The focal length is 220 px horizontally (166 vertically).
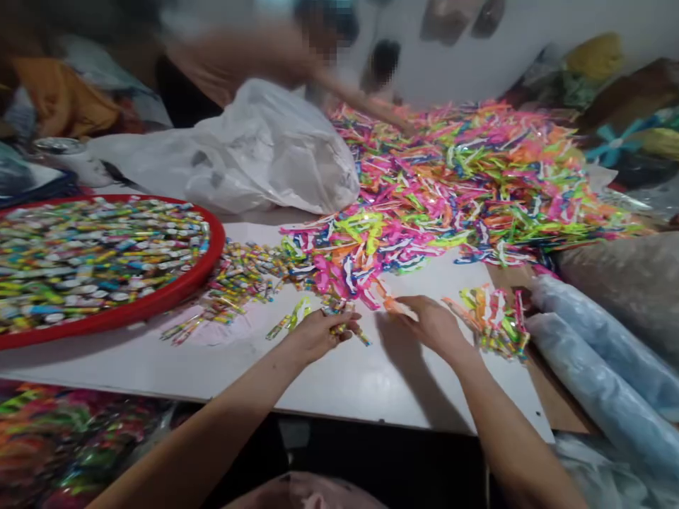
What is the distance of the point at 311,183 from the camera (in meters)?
0.586

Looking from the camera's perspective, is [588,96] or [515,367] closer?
[515,367]

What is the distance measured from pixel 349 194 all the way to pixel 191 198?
1.450 ft

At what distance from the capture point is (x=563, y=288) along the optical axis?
1.452ft

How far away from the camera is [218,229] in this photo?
1.508ft

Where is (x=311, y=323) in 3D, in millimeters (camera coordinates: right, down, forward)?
(-39, 135, 334)

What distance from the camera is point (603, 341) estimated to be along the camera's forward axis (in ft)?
1.176

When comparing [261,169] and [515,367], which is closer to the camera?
[515,367]

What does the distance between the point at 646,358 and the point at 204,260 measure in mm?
794

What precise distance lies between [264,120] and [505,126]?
828 millimetres

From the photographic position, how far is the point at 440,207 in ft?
2.370

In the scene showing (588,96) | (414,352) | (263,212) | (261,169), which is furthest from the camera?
(588,96)

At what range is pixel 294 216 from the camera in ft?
2.225

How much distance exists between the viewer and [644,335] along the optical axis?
0.368 meters

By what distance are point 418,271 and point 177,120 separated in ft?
4.213

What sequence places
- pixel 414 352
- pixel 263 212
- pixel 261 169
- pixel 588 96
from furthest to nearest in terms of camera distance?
pixel 588 96 → pixel 263 212 → pixel 261 169 → pixel 414 352

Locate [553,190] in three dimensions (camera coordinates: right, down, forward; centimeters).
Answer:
(68.3, -27.2, 63.2)

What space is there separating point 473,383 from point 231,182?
63.6 centimetres

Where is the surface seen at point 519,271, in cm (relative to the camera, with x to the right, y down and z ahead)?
(53.7, 6.7, 60.0)

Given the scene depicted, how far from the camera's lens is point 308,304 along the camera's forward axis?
0.440 m

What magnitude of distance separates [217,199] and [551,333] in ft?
2.595

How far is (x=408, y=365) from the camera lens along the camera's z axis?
37.0cm
